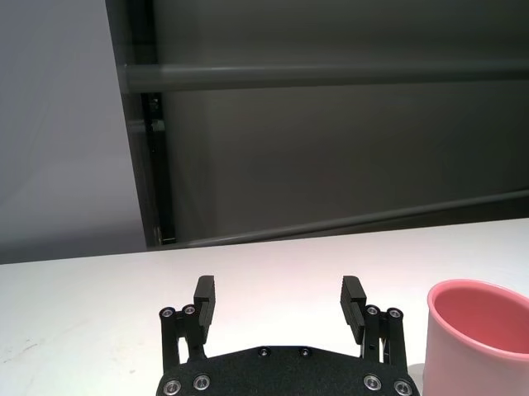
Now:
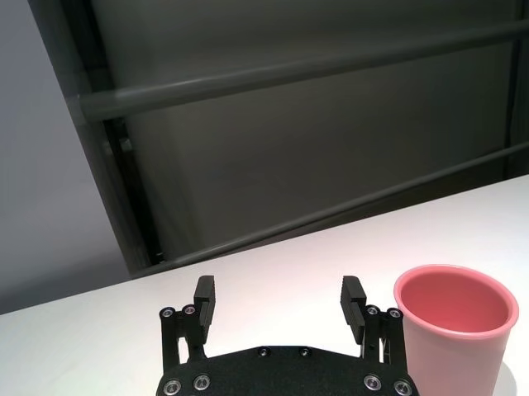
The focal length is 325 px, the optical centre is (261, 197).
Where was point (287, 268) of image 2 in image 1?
[305, 265]
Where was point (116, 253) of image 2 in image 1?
[138, 224]
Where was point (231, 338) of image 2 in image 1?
[244, 322]
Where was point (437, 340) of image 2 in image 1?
[469, 352]
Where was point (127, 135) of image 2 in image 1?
[162, 114]
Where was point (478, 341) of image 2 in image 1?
[515, 360]
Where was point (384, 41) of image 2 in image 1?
[430, 59]
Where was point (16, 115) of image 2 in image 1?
[67, 74]
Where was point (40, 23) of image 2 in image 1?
out of view
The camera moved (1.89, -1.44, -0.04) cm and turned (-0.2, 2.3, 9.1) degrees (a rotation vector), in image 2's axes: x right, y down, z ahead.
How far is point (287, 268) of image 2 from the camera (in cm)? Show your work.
Same point in image 1: (305, 265)
Lens distortion: small
Corrected for the turn = (305, 265) rotated by (0.2, -2.3, -9.1) degrees = (302, 257)
Shift in x = 302 - 287 = 15 px
Pixels from centre = 302 - 261 = 41 px
Depth = (focal length · move right - pixels from centre · move ahead) / shift = (325 · 1.89 - 41 · (-0.04)) / 15 = (614.25 - (-1.64)) / 15 = 615.89 / 15 = 41.1 cm
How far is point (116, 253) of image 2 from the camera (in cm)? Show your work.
Same point in image 1: (138, 224)
Lens distortion: small
Corrected for the turn = (138, 224) rotated by (0.2, -2.3, -9.1) degrees = (129, 244)
Shift in x = 129 - 116 = 13 px
Pixels from centre = 129 - 261 = -132 px
Depth = (focal length · move right - pixels from centre · move ahead) / shift = (325 · 1.89 - (-132) · (-0.04)) / 13 = (614.25 - 5.28) / 13 = 608.97 / 13 = 46.8 cm
